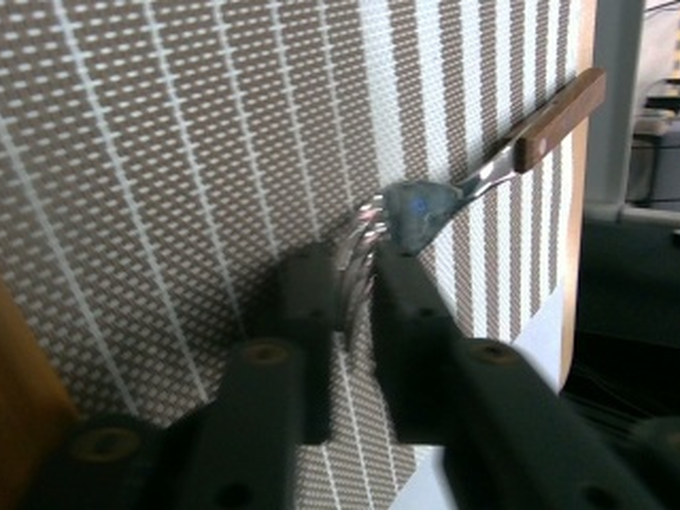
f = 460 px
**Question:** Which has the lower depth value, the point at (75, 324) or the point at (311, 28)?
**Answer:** the point at (75, 324)

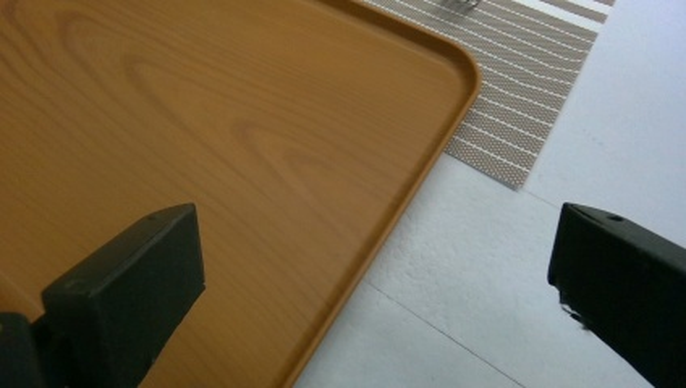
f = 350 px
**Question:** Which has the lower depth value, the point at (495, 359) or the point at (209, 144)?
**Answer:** the point at (495, 359)

